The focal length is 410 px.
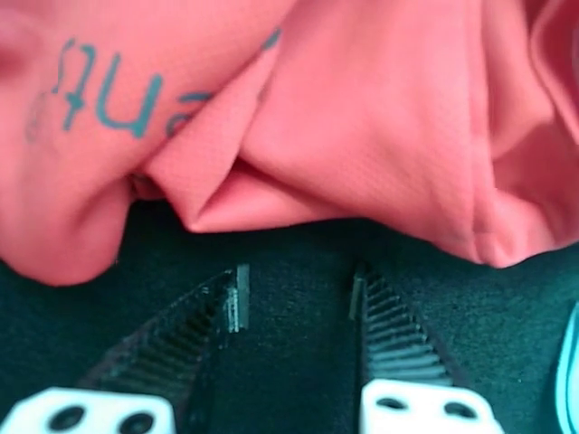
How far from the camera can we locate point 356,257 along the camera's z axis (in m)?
0.149

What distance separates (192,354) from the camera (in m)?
0.091

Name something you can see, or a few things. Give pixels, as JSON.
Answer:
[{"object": "red shirt", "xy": [361, 118]}]

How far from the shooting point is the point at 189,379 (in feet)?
0.278

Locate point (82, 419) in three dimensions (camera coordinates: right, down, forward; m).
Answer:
(-0.034, 0.036, 0.072)

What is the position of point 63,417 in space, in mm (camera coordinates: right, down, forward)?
(-37, 36, 71)

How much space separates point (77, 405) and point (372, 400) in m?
0.052

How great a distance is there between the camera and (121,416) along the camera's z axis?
0.071 m

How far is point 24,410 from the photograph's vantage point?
0.230ft

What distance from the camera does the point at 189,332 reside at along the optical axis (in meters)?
0.097

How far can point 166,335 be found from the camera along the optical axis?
0.095 m

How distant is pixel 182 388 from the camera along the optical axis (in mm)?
82
